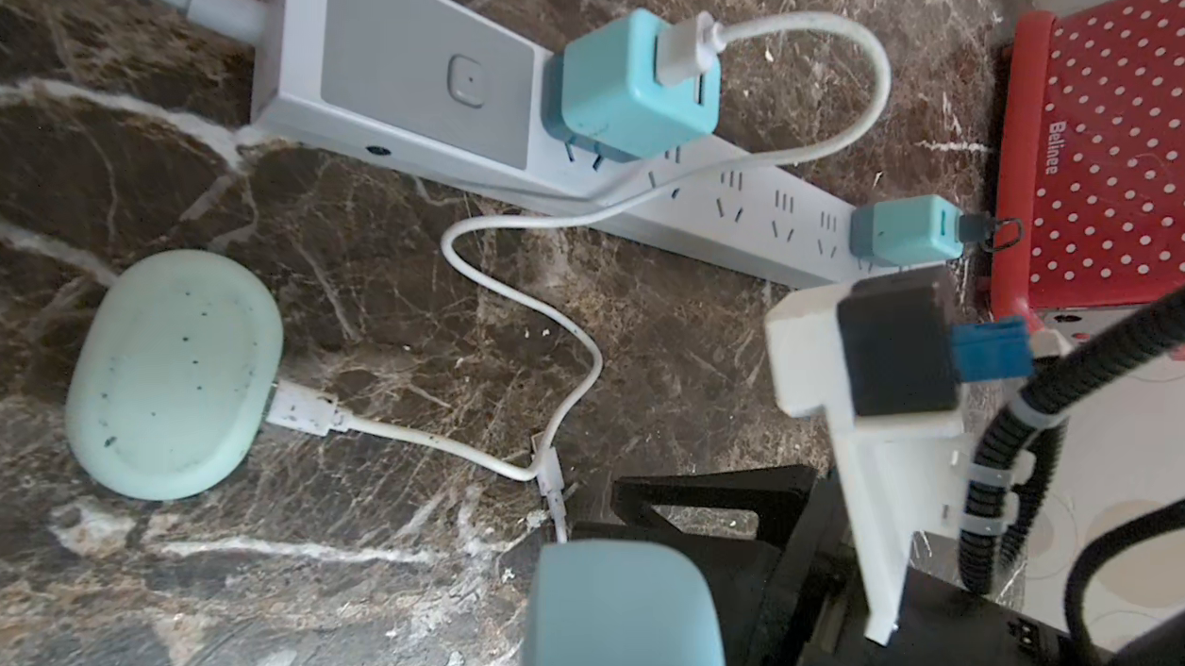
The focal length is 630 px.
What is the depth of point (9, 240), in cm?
15.0
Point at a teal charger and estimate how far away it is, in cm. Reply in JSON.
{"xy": [637, 114], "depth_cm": 19.2}
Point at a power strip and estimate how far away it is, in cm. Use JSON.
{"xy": [392, 79], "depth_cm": 17.8}
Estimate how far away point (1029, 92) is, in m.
0.553
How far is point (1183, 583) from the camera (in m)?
0.654
